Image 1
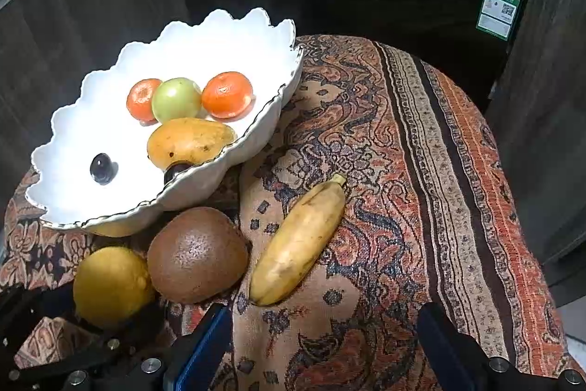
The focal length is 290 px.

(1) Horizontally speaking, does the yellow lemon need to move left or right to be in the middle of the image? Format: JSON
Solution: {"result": "right"}
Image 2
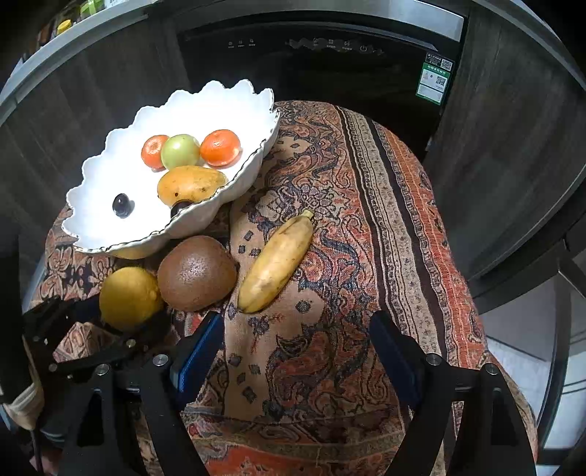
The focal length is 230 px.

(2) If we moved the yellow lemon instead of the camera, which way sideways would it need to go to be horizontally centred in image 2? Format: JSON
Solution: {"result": "right"}
